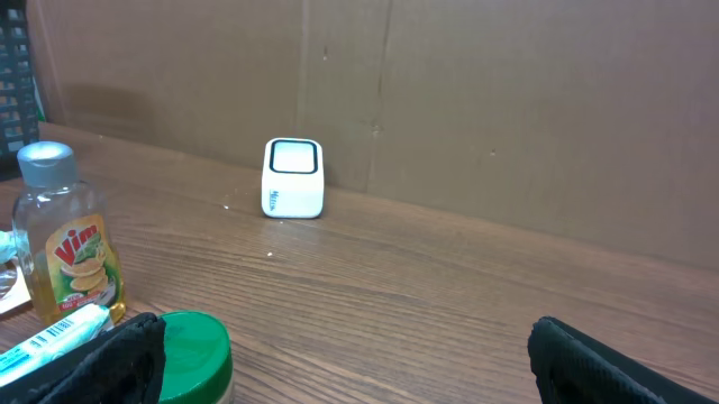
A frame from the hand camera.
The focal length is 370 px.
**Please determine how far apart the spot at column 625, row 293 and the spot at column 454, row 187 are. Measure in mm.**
268 millimetres

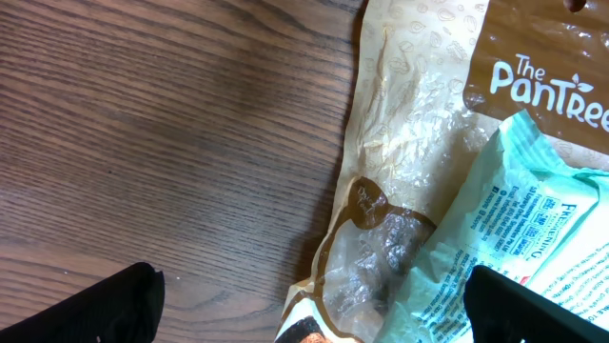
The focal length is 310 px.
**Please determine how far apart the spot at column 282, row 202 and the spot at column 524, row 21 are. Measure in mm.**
131 millimetres

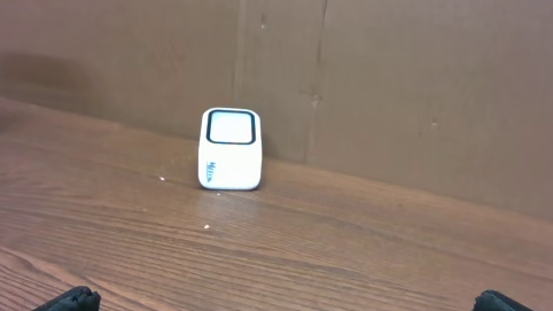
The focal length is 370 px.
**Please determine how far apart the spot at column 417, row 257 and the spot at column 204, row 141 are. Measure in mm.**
322 millimetres

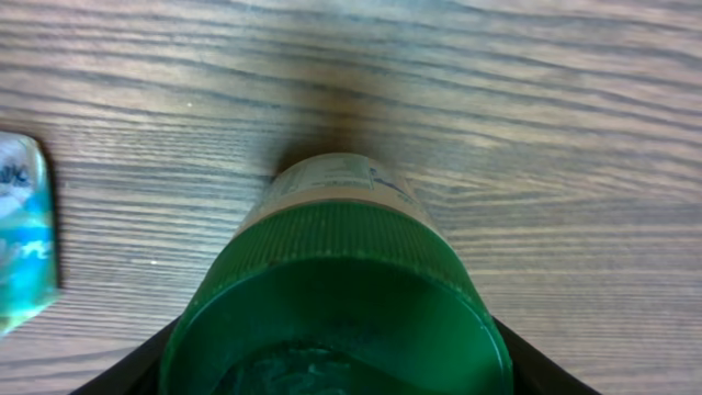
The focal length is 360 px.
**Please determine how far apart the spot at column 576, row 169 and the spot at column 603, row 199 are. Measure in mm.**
20 millimetres

